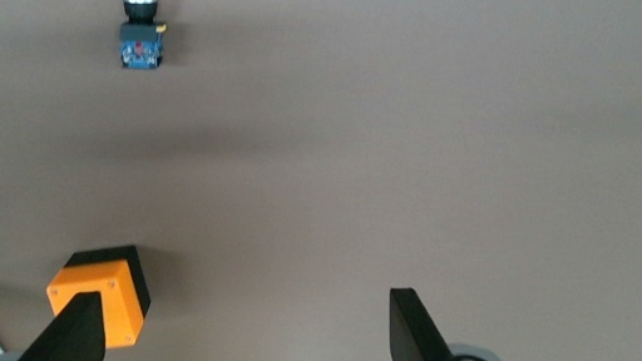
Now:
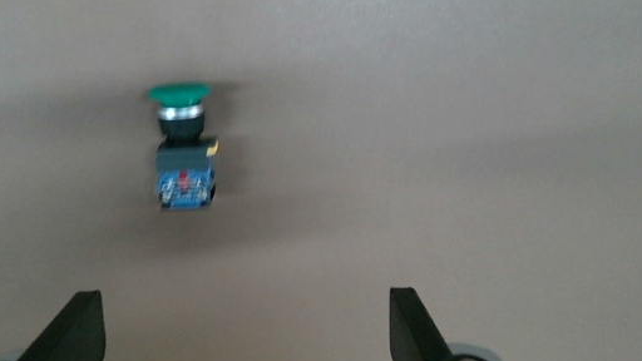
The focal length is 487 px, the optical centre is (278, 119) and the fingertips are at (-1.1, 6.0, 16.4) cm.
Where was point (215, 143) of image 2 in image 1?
[163, 25]
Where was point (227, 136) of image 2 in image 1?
[174, 21]
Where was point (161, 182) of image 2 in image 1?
[122, 48]
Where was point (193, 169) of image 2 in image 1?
[146, 41]
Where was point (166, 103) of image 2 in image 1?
out of view
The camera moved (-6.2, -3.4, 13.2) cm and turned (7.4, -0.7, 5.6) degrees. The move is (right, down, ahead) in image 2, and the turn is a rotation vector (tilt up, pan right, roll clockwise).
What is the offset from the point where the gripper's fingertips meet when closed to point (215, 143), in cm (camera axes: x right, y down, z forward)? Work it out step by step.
In image 1: (163, 25)
Lens distortion: small
Without the rotation = (163, 25) rotated by (-7.4, 0.7, -5.6) degrees = (165, 100)
Parallax in x = 165 - 215 = -50 px
Pixels from centre = 165 - 278 = -113 px
Depth = (focal length * move right - pixels from centre * move ahead) / parallax = (487 * (-6.2) - (-113) * 13.2) / (-50) = (-3019.4 - (-1491.6)) / (-50) = -1527.8 / (-50) = 30.6 cm
Right of the camera = (x - centre x) * depth / focal length = (215 - 278) * 30.6 / 487 = -4.0 cm
Down from the camera = (y - centre y) * depth / focal length = (143 - 119) * 30.6 / 487 = 1.5 cm
From the fingertips = (right, down, depth) - fingertips = (-4.0, 1.5, 30.6) - (-1.1, 6.0, 16.4) = (-2.9, -4.5, 14.2) cm
Between the fingers? no
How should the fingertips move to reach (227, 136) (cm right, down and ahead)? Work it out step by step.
In image 1: (174, 21)
Lens distortion: small
Without the rotation = (174, 21) rotated by (-7.4, 0.7, -5.6) degrees = (176, 95)
Parallax in x = 176 - 227 = -51 px
Pixels from centre = 176 - 278 = -102 px
Depth = (focal length * move right - pixels from centre * move ahead) / parallax = (487 * (-6.2) - (-102) * 13.2) / (-51) = (-3019.4 - (-1346.4)) / (-51) = -1673 / (-51) = 32.8 cm
Right of the camera = (x - centre x) * depth / focal length = (227 - 278) * 32.8 / 487 = -3.4 cm
Down from the camera = (y - centre y) * depth / focal length = (136 - 119) * 32.8 / 487 = 1.1 cm
From the fingertips = (right, down, depth) - fingertips = (-3.4, 1.1, 32.8) - (-1.1, 6.0, 16.4) = (-2.3, -4.9, 16.4) cm
Between the fingers? no
